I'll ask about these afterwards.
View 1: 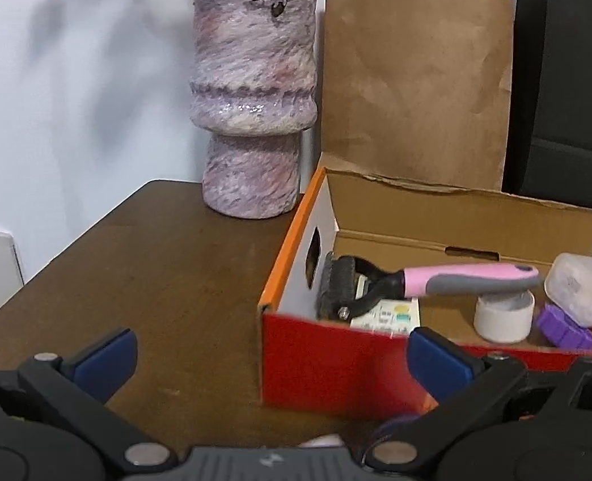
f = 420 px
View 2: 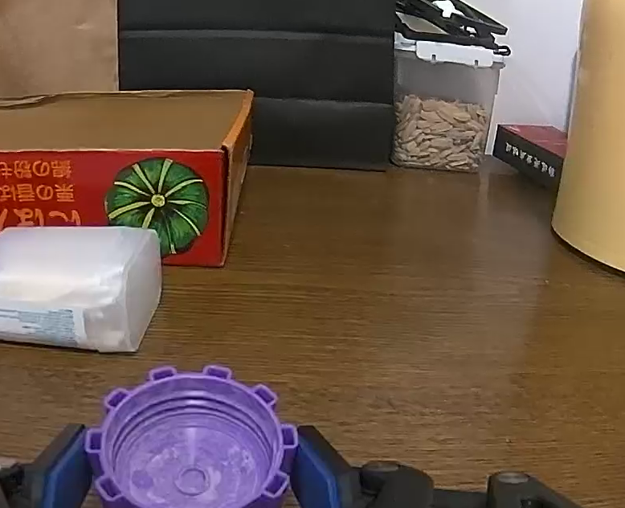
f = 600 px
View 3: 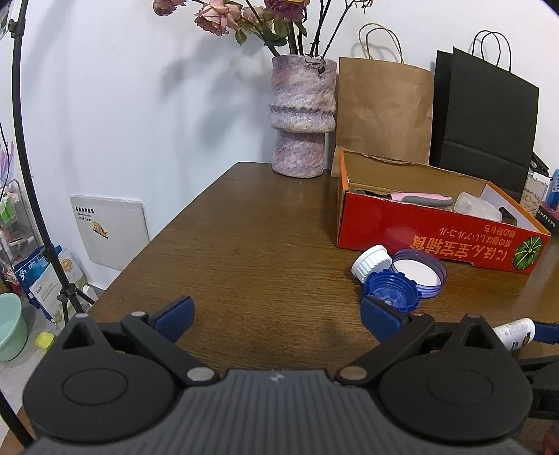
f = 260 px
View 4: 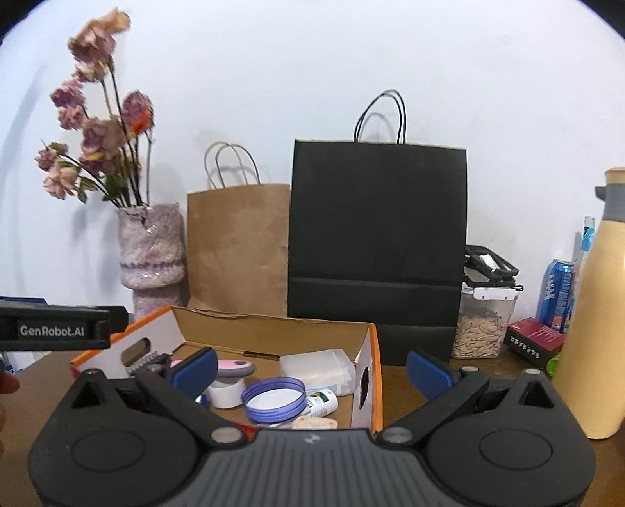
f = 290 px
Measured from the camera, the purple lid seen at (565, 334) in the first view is 26.9 cm away.
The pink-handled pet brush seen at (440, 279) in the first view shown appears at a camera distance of 29.6 cm.
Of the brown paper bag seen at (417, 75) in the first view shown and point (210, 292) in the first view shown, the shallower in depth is point (210, 292) in the first view shown.
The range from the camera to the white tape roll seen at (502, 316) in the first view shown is 27.8 cm.
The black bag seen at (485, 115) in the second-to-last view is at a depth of 36.4 cm.
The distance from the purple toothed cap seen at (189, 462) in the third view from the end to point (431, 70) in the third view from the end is 49.6 cm.
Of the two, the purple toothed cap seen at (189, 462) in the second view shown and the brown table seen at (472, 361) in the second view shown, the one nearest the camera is the purple toothed cap.
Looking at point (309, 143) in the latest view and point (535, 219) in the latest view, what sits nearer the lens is point (309, 143) in the latest view.
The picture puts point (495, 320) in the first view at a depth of 28.1 cm.
